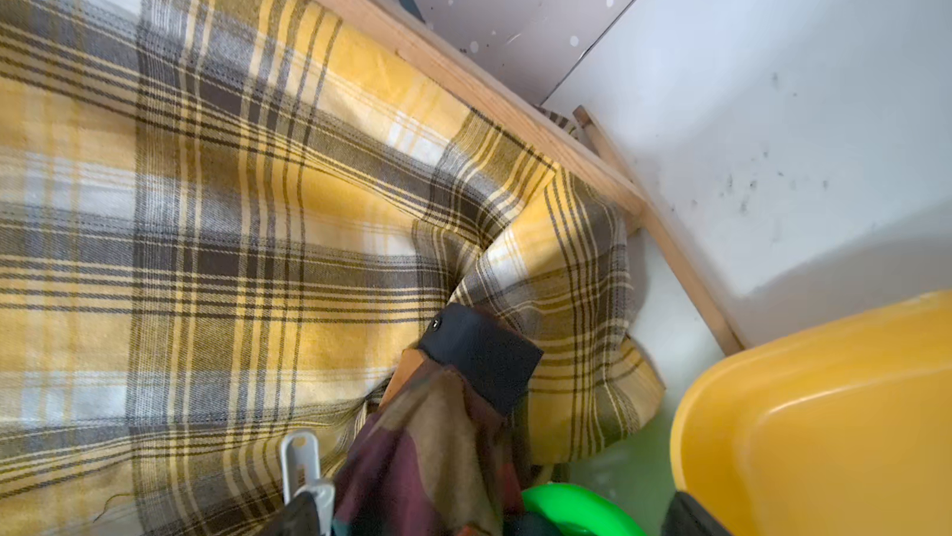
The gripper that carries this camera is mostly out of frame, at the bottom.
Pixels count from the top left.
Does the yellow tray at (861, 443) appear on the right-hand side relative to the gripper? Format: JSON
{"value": true}

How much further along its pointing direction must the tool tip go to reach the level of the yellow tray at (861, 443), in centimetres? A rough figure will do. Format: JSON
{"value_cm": 9}

